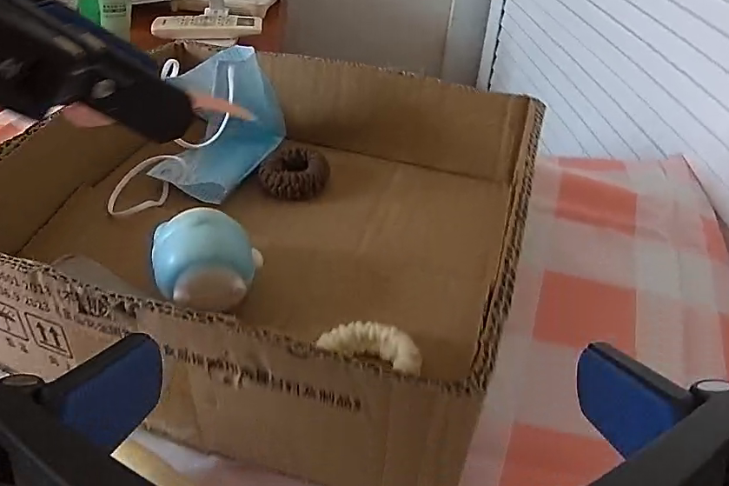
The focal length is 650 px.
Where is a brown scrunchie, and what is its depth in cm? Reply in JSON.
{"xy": [294, 174], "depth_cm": 36.7}
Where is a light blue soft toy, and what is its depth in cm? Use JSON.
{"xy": [203, 259], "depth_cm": 26.0}
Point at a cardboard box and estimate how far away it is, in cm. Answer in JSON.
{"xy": [308, 407], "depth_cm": 19.9}
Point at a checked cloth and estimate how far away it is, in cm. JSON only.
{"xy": [629, 224], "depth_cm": 39.4}
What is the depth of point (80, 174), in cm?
34.9
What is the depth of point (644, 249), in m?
0.37
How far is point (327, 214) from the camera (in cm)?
36.5
